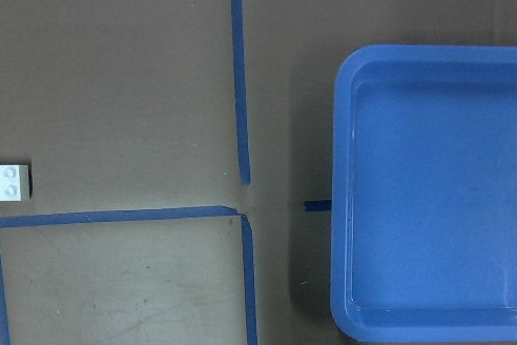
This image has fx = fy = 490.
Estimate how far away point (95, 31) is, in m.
0.45
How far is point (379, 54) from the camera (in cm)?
42.1
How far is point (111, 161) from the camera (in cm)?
45.9
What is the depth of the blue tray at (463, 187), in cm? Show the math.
True size ≈ 26.3 cm
Edges: (462, 47), (462, 340)
Apparent size = 340 − 47 = 293 px
Depth = focal length × true size ÷ apparent size = 490 × 26.3 ÷ 293 = 44.0 cm
